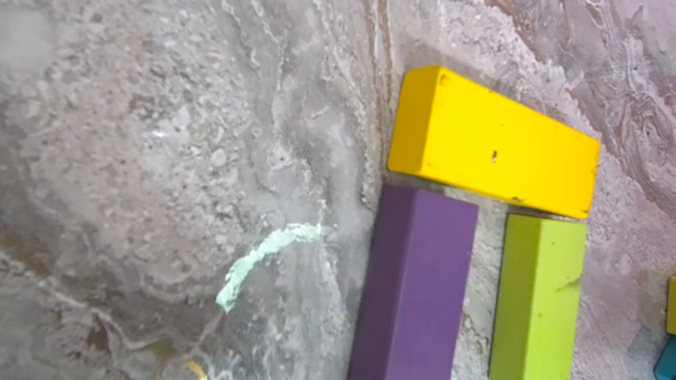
The lime green block @ column 545, row 245 sits 15.7cm from the camera.
In this image, the depth of the long yellow block @ column 475, row 141 is roughly 13.5cm.
The real width of the long yellow block @ column 475, row 141 is roughly 3.0cm.
The Euclidean distance from the long yellow block @ column 475, row 141 to the lime green block @ column 545, row 245 measures 5.2cm.
